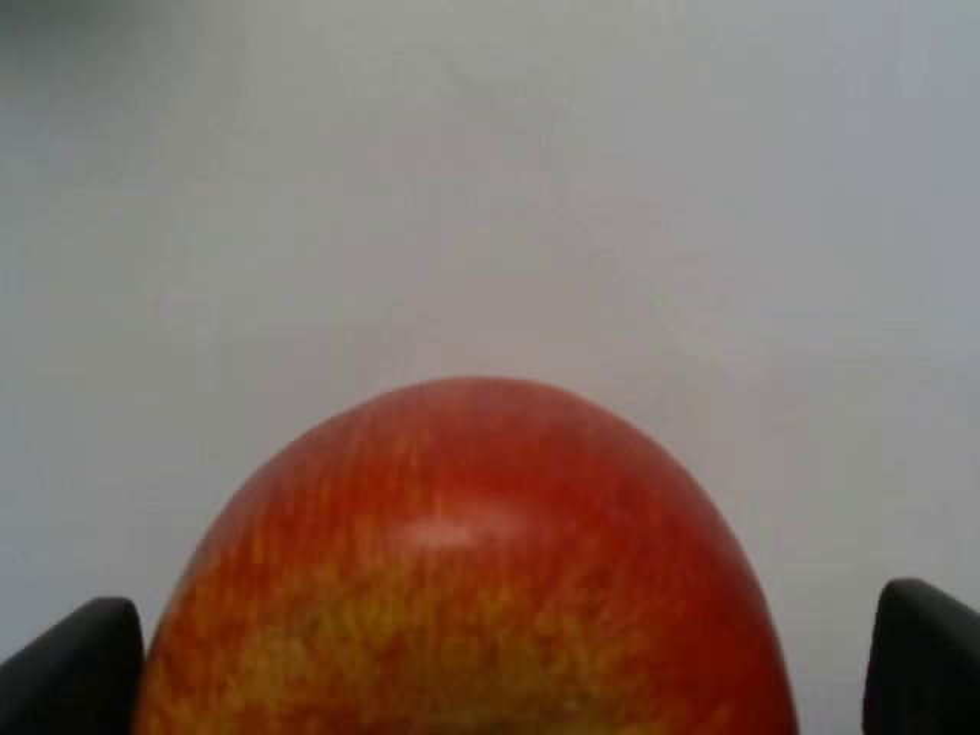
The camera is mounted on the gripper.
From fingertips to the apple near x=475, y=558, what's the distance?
Distance is 1 in.

